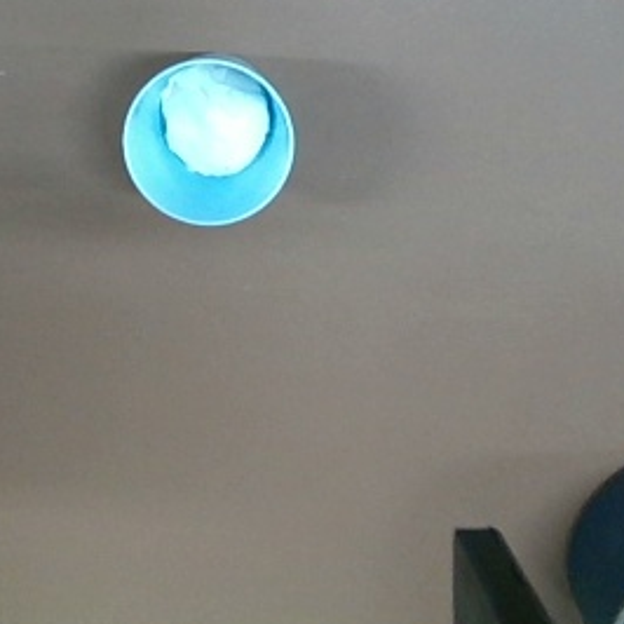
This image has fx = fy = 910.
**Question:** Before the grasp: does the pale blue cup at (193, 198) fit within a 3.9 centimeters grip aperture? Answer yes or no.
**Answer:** no

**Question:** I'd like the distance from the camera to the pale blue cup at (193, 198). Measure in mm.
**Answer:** Its depth is about 465 millimeters.

